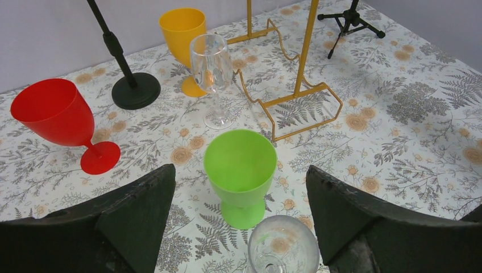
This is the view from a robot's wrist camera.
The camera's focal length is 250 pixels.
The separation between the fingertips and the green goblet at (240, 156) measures 7 inches.
